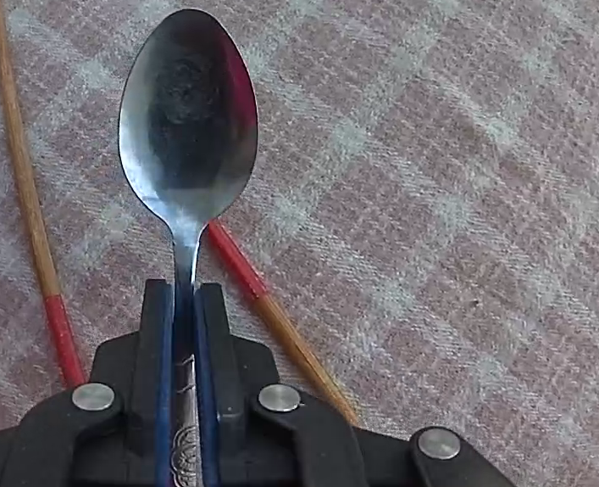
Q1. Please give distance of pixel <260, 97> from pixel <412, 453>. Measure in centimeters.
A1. 15.0 cm

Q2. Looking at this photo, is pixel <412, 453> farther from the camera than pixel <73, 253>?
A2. no

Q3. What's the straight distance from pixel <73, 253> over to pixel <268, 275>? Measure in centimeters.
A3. 7.2 cm

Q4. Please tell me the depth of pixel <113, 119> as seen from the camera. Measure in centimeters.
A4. 18.8 cm

